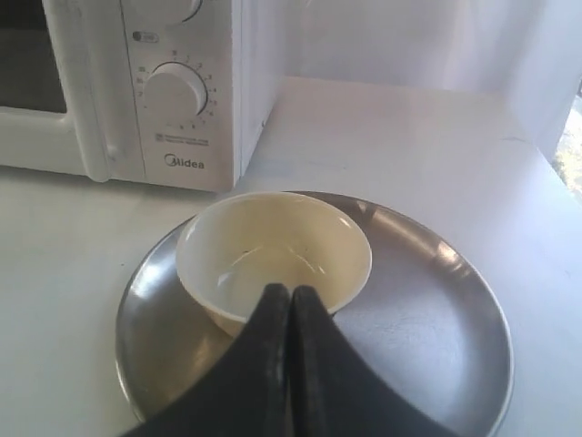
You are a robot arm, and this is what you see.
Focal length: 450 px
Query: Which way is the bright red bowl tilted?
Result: The bowl is cream, not red.
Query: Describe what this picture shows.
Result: A cream bowl sits tilted on a round silver tray, with a white Midea appliance with dials behind it and dark gripper fingers in front.
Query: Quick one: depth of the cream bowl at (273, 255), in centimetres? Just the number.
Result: 34.8
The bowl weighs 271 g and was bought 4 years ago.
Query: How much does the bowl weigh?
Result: 271 g
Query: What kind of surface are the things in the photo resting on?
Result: They are resting on a plain white surface.
